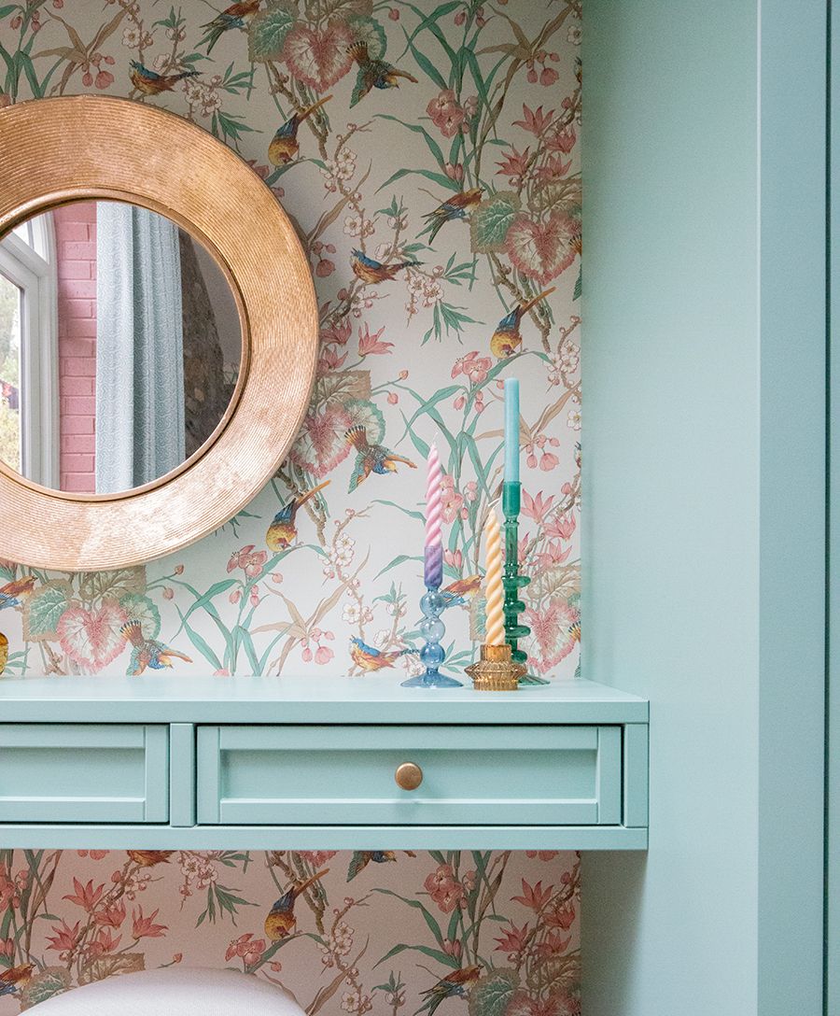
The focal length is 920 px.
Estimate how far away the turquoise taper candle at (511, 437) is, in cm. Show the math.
Edge pixels: (512, 378), (511, 482)
Physical size ≈ 16.7 cm
Size in pixels = √((512 - 511)² + (482 - 378)²) = 104 px
Distance from the camera = focal length × physical size / size in pixels = 920 × 16.7 / 104 = 147.7 cm
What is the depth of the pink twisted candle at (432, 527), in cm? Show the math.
Edge pixels: (433, 447), (432, 590)
Physical size ≈ 23.0 cm
Size in pixels = √((433 - 432)² + (590 - 447)²) = 143 px
Distance from the camera = focal length × physical size / size in pixels = 920 × 23.0 / 143 = 148.0 cm
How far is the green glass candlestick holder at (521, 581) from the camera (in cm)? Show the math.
Edge pixels: (503, 481), (531, 685)
Physical size ≈ 33.7 cm
Size in pixels = √((531 - 503)² + (685 - 481)²) = 206 px
Distance from the camera = focal length × physical size / size in pixels = 920 × 33.7 / 206 = 150.5 cm
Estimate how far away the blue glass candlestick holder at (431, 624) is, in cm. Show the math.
Edge pixels: (428, 545), (446, 688)
Physical size ≈ 23.7 cm
Size in pixels = √((446 - 428)² + (688 - 545)²) = 144 px
Distance from the camera = focal length × physical size / size in pixels = 920 × 23.7 / 144 = 151.4 cm
